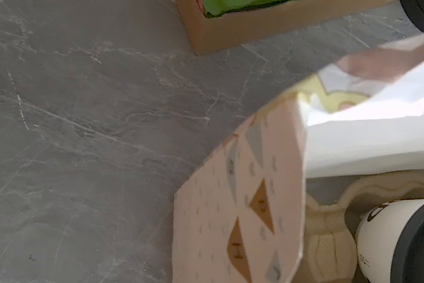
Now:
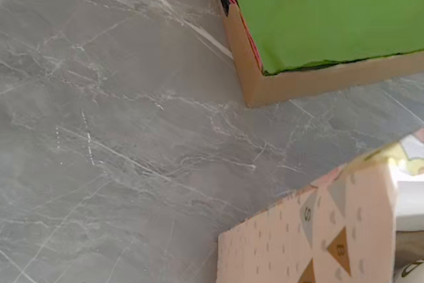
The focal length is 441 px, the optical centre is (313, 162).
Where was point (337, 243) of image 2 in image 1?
[259, 198]
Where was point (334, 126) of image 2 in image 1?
[291, 69]
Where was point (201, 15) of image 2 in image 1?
out of view
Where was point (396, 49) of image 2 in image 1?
out of view
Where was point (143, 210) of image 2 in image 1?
[88, 174]
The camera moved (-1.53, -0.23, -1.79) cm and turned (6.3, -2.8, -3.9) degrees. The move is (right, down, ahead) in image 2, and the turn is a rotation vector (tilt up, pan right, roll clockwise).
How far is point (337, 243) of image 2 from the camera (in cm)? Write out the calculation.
Match in image 1: (259, 198)
Lens distortion: small, but non-square pixels can throw off triangulation
Estimated depth ≈ 12.3 cm
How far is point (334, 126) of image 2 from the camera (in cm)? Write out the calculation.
Match in image 1: (291, 69)
Lens distortion: small, but non-square pixels can throw off triangulation
Estimated depth ≈ 39.9 cm
